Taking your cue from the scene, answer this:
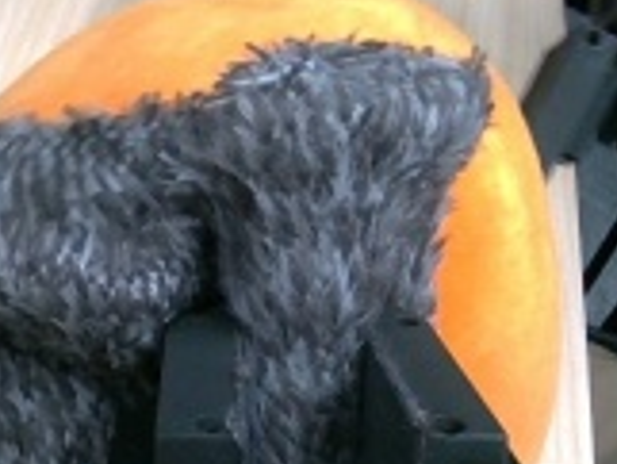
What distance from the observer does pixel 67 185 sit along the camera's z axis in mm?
95

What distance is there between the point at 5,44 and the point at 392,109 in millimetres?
217

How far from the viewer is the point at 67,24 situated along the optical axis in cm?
29.0

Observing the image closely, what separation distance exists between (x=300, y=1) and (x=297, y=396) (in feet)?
0.286

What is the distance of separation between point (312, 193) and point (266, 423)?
1.02 inches

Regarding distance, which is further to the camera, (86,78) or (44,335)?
(86,78)

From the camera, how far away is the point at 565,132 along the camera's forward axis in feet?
0.534

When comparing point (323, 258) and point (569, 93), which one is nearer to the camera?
point (323, 258)

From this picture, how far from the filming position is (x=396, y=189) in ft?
0.313

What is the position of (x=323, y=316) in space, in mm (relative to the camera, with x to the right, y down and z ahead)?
(1, 9, 92)

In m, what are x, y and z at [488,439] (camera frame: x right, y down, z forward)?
(0.016, 0.019, 0.076)

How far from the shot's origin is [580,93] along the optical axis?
164mm

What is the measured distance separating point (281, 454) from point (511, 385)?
68mm

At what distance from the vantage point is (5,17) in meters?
0.281

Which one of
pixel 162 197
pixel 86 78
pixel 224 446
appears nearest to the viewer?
pixel 224 446

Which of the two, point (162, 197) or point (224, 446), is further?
point (162, 197)

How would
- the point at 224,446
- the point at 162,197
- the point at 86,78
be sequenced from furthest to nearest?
the point at 86,78 → the point at 162,197 → the point at 224,446

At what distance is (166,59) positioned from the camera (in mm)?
146

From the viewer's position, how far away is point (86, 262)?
3.59 inches

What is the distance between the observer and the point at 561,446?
254 millimetres

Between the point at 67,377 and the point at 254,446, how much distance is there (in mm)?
24

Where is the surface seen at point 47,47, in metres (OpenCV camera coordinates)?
(-0.088, -0.062, 0.280)

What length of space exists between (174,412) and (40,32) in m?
0.236
